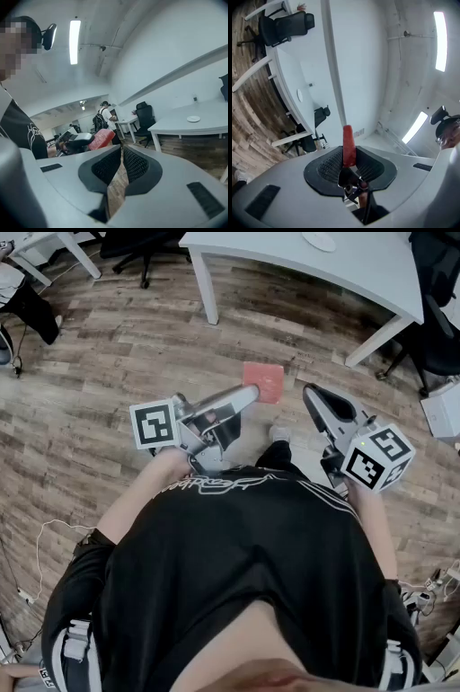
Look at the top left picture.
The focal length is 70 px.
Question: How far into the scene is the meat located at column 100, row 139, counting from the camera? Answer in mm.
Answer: I'd say 154 mm.

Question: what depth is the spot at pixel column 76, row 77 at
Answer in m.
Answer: That's 2.609 m.

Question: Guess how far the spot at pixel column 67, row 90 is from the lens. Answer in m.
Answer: Its depth is about 2.454 m.

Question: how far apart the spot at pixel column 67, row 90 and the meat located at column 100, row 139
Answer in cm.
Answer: About 315.4 cm.

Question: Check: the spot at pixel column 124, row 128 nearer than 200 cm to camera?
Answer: No.

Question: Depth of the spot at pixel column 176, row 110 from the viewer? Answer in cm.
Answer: Close to 91.9 cm.

